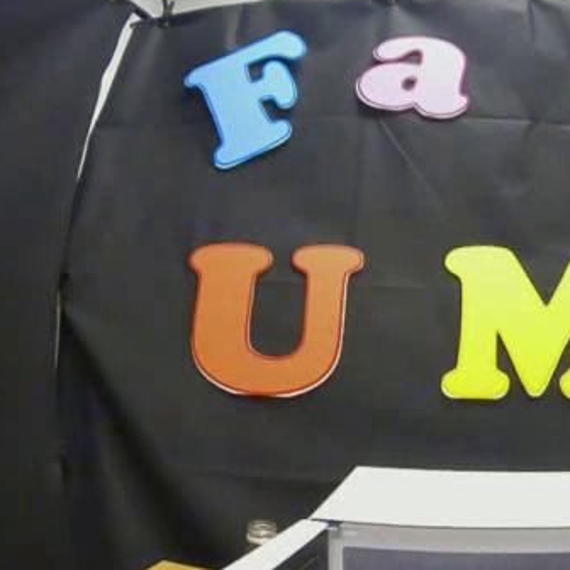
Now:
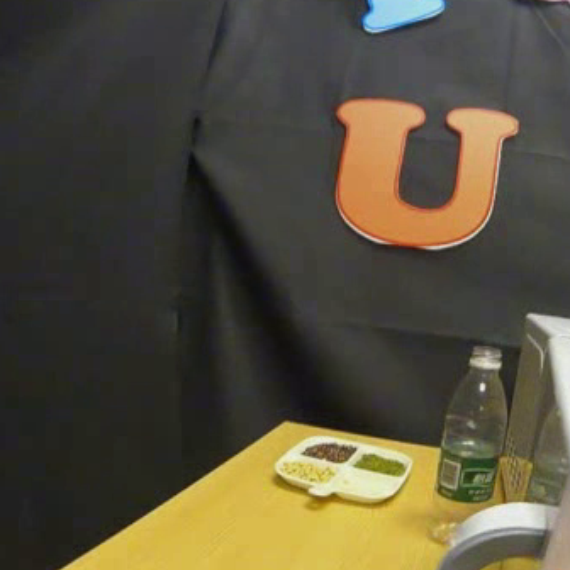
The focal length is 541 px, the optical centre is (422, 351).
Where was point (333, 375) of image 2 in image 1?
[204, 520]
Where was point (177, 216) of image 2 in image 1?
[51, 370]
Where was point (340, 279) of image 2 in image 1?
[201, 429]
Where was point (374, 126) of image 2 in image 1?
[224, 273]
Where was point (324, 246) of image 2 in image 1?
[186, 398]
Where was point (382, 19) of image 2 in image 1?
[231, 153]
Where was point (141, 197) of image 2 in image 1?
[15, 355]
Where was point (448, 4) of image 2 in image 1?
[295, 128]
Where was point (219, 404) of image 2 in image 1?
[111, 544]
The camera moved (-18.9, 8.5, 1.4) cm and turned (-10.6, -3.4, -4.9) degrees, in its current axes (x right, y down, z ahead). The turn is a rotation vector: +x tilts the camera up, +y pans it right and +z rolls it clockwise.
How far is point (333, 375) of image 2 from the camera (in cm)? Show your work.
Same point in image 1: (204, 520)
Lens distortion: too large to triangulate
Estimated depth ≈ 87.3 cm
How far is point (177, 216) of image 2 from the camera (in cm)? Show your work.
Same point in image 1: (51, 370)
Lens distortion: too large to triangulate
Estimated depth ≈ 78.5 cm
